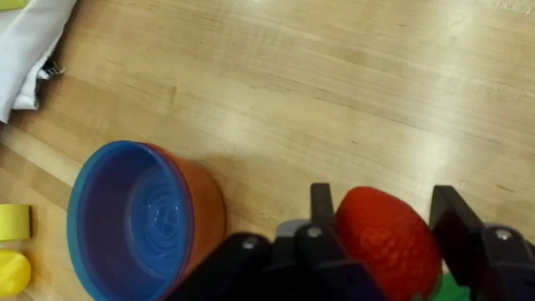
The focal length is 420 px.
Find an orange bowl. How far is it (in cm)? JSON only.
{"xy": [210, 216], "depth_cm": 29.9}
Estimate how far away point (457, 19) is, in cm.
25.3
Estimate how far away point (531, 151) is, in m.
0.231
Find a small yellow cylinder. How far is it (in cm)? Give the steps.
Pixel: (7, 222)
Edge pixels: (7, 203), (8, 242)
Size in the image = sqrt((8 - 7)**2 + (242 - 203)**2) = 39 px
Actual size ~ 3.8 cm
Distance = focal length * actual size / size in the image = 420 * 3.8 / 39 = 40.9 cm
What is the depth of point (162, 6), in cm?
37.3
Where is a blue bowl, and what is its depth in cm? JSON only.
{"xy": [116, 225], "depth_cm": 34.2}
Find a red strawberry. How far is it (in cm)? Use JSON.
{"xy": [385, 239], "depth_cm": 14.5}
